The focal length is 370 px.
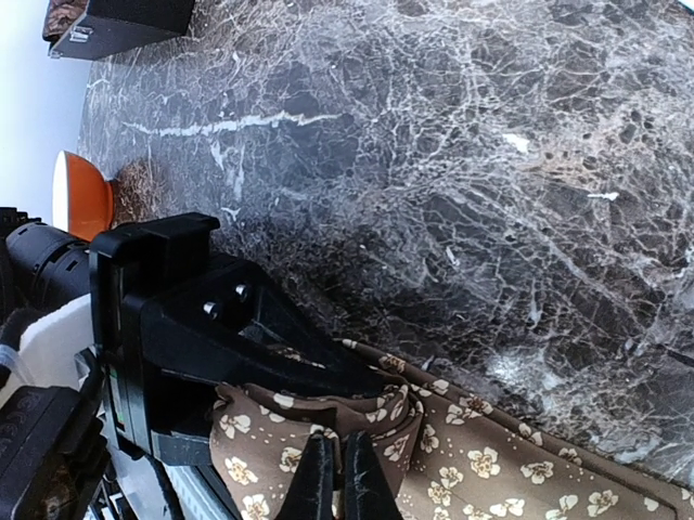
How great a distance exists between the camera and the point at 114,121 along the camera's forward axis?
1.086 feet

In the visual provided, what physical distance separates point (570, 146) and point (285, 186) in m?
0.114

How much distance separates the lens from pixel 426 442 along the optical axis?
4.47 inches

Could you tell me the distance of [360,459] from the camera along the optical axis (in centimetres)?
7.7

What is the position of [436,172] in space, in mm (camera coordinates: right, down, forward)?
(32, -28, 113)

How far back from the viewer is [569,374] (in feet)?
0.295

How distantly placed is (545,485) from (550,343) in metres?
0.045

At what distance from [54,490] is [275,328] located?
0.315ft

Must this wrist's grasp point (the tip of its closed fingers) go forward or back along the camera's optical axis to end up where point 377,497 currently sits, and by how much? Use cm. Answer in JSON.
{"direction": "back", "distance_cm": 3.1}

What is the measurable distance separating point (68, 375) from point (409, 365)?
0.398ft

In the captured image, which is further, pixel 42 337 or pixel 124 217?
pixel 124 217

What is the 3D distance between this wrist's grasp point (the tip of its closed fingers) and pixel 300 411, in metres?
0.015

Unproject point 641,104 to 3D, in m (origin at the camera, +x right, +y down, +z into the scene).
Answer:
(0.081, -0.041, 0.069)

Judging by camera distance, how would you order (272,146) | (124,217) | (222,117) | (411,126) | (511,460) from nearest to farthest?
1. (511,460)
2. (411,126)
3. (272,146)
4. (222,117)
5. (124,217)

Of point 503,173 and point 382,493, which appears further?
point 503,173

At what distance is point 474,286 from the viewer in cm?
10.9

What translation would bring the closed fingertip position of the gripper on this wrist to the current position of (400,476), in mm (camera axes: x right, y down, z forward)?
(20, 17, 11)

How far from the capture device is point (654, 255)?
0.072 metres

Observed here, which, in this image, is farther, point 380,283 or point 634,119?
point 380,283

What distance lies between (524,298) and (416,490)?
0.080 meters

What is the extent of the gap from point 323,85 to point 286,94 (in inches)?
0.88

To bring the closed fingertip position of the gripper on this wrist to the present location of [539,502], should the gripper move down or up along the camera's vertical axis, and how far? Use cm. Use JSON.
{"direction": "down", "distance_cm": 2.2}

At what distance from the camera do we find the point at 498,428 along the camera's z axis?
100 millimetres

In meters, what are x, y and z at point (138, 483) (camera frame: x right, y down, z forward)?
(-0.302, 0.340, 0.440)

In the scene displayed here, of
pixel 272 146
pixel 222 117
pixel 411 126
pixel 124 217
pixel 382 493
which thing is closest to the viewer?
pixel 382 493

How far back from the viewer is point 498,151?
9.9 centimetres

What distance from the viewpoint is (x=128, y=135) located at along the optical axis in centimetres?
29.6
